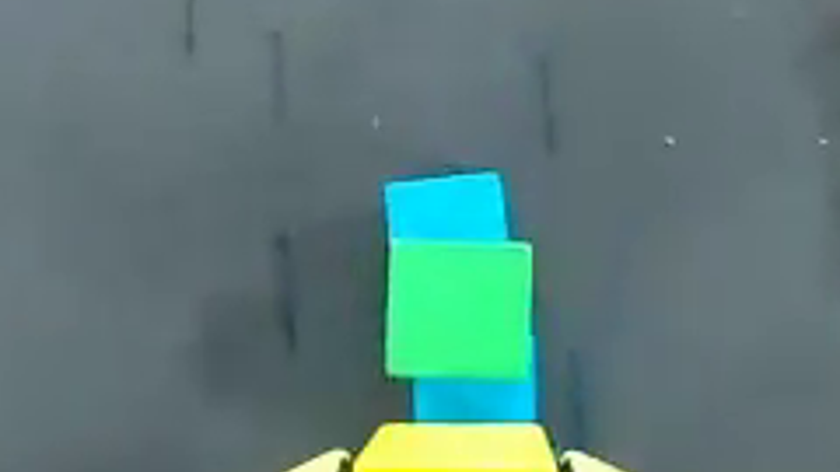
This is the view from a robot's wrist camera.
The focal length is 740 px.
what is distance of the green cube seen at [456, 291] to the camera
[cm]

approximately 15.5 cm

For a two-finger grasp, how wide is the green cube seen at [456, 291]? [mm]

approximately 30 mm

